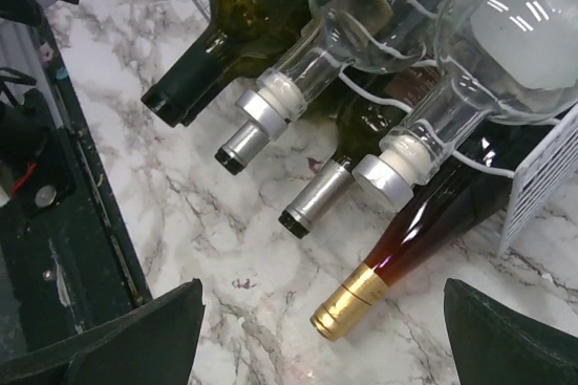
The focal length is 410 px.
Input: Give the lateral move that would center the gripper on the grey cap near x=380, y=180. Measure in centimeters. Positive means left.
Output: -2.7
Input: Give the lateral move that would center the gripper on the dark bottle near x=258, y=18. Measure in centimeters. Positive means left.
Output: 4.8
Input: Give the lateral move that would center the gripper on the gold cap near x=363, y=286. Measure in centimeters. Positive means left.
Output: -2.6
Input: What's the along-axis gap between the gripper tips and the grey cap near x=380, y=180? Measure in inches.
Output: 2.8
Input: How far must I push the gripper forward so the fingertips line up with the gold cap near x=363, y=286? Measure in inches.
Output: 3.6
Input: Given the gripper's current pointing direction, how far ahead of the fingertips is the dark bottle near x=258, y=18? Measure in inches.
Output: 8.4
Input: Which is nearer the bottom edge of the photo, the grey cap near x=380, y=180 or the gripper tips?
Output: the gripper tips
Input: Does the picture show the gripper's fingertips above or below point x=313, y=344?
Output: above
